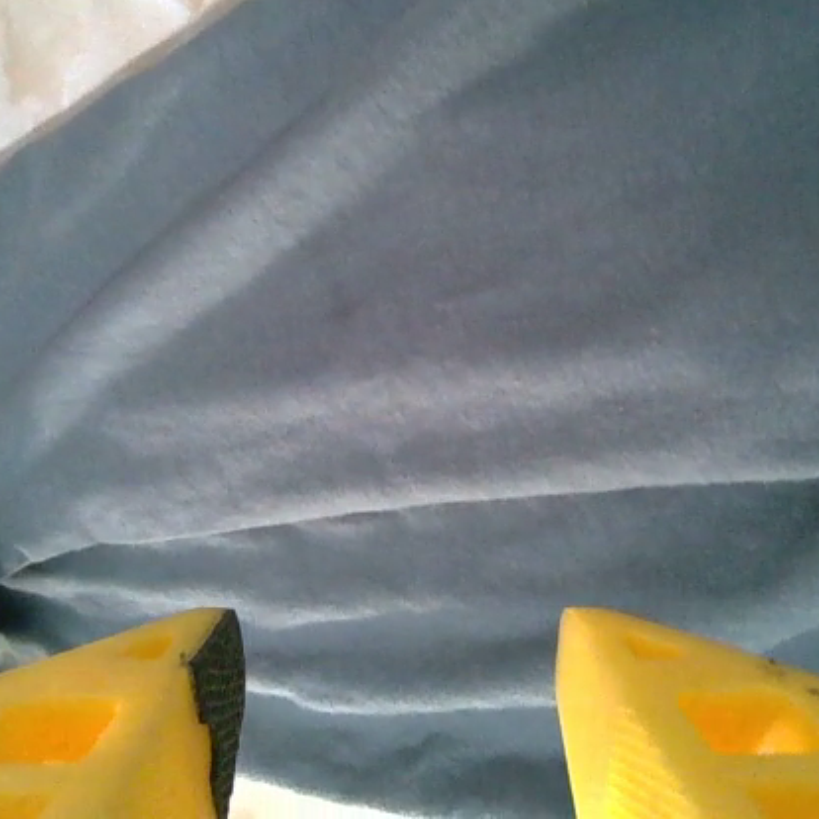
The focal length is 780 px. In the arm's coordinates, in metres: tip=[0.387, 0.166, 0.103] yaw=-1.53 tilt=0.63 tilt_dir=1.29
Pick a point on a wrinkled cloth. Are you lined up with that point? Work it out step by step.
Wrinkled cloth: pixel (513, 266)
Where the gripper would land, going straight down: (634, 428)
Error right in the image ≈ -0.029 m
Error up in the image ≈ 0.032 m
Image right, in the arm's axes = (cos(yaw), sin(yaw)) = (cos(-1.53), sin(-1.53)) = (0.041, -0.999)
Image up, in the arm's axes = (-sin(yaw), cos(yaw)) = (0.999, 0.041)
Move = error right × image right + error up × image up = -0.029 × (0.041, -0.999) + 0.032 × (0.999, 0.041) = (0.031, 0.030) m
New position = tip + move = (0.387, 0.166) + (0.031, 0.030) = (0.418, 0.196) m
Distance to move = √(0.031² + 0.030²) = 0.043 m
Lined up (within 0.02 m)? 0.043 ≥ 0.02, so no
